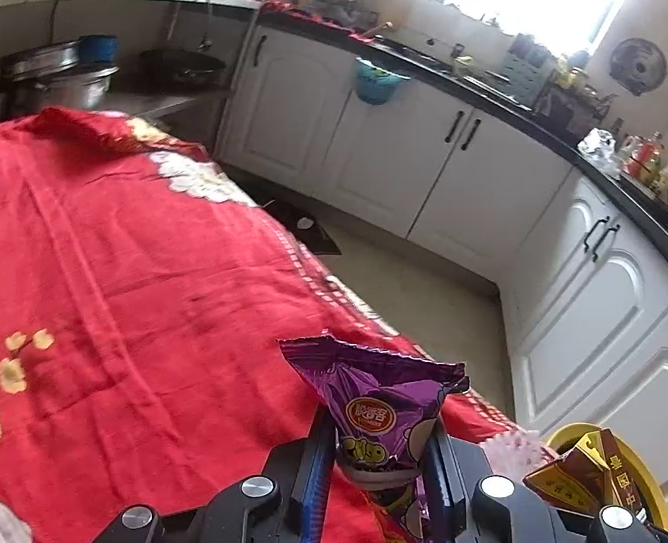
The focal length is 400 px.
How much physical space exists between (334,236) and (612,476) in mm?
1479

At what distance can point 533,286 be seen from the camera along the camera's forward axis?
1.213 metres

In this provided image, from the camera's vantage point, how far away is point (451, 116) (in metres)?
1.263

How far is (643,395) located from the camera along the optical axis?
53.6 cm

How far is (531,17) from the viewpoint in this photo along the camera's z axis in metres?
1.446

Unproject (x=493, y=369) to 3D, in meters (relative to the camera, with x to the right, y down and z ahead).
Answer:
(0.543, 0.328, 1.252)

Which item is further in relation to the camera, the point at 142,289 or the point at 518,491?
the point at 142,289

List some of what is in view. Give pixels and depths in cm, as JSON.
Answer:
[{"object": "red floral cloth", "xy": [82, 270], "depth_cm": 25.7}, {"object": "purple snack wrapper", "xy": [379, 406], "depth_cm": 9.8}]

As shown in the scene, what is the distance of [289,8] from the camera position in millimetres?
1214

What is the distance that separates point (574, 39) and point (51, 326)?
2149mm

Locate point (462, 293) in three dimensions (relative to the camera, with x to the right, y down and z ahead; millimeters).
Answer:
(522, 85, 1565)

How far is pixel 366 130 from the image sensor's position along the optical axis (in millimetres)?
1371

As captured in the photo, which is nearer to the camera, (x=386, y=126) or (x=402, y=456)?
(x=402, y=456)

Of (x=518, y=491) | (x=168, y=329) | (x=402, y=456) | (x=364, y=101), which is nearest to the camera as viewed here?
(x=518, y=491)

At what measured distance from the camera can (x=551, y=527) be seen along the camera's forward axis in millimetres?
55

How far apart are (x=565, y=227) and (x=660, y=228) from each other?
519 millimetres

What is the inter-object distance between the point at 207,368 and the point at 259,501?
7.12 inches

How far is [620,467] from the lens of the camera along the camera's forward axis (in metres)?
0.133
